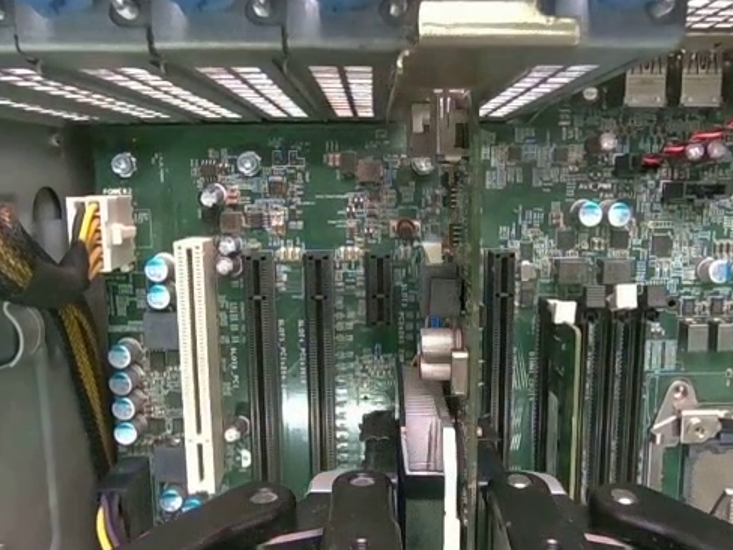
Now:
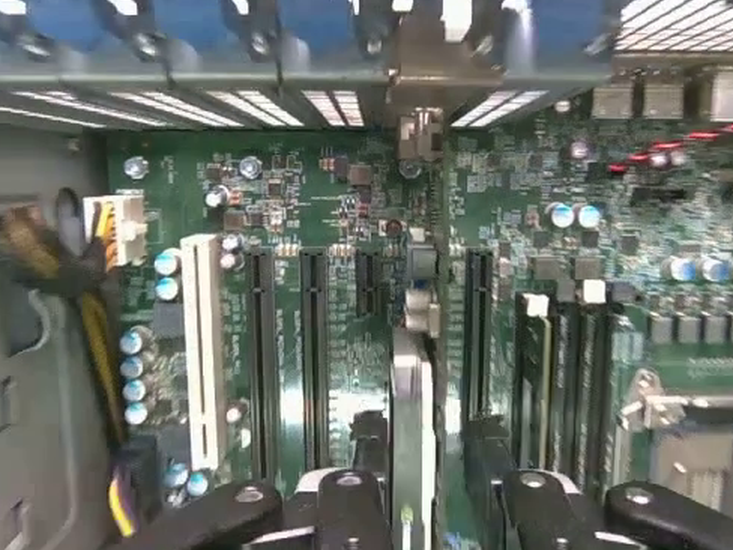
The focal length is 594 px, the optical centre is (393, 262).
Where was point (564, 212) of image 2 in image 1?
[592, 210]
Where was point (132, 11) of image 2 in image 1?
out of view
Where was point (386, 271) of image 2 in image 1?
[398, 275]
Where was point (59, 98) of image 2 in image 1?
[27, 79]
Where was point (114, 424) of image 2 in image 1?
[102, 445]
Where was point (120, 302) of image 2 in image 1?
[108, 313]
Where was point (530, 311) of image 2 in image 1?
[557, 318]
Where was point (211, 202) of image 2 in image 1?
[206, 201]
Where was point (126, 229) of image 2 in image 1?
[112, 231]
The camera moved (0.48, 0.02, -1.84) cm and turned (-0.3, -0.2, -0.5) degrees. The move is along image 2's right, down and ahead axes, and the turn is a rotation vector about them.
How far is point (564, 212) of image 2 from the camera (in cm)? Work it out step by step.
Match in image 1: (592, 210)
Lens distortion: small
With the camera's turn undone = (592, 210) rotated by (0.3, 0.2, 0.5) degrees = (595, 209)
Shift in x = 595 - 564 = 31 px
Pixels from centre = 595 - 393 = 202 px
Depth = (focal length * move right - pixels from centre * move ahead) / shift = (594 * 0.48 - 202 * (-1.84)) / 31 = (285.12 - (-371.68)) / 31 = 656.8 / 31 = 21.2 cm
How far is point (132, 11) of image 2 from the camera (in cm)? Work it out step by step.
Match in image 1: out of view, so can't triangulate
Depth by eye ≈ 10.1 cm
